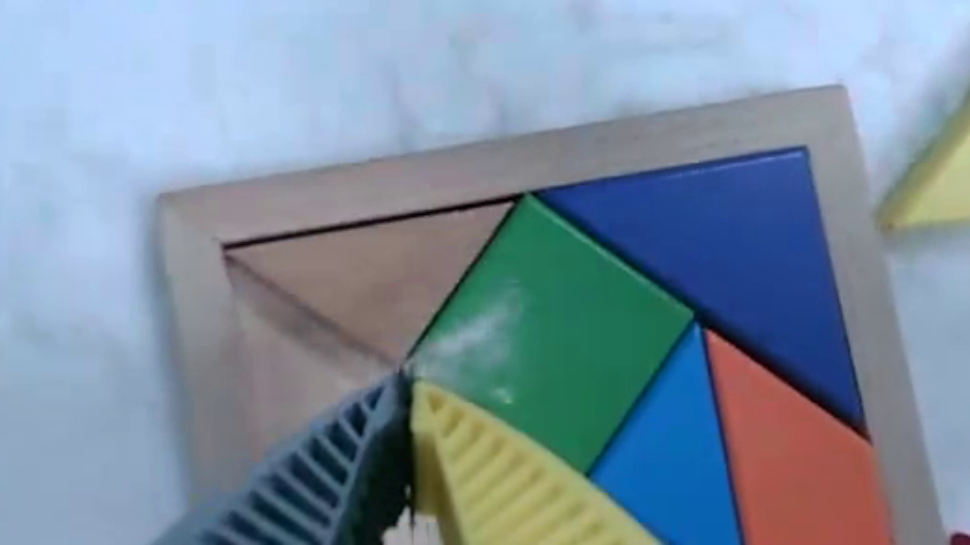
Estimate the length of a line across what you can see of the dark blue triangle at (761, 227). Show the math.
Real span ≈ 2.9 cm
Opposite edges: (696, 313), (810, 164)
Apparent span = sqrt((810 - 696)^2 + (313 - 164)^2) = 188 px
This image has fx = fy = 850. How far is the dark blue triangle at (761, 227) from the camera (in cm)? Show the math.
Distance = focal length * real span / apparent span = 850 * 2.9 / 188 = 13.1 cm
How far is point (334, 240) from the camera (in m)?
0.131
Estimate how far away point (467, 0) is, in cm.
13.9
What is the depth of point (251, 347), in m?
0.133
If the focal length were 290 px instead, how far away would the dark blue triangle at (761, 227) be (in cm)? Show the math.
Distance = focal length * real span / apparent span = 290 * 2.9 / 188 = 4.5 cm
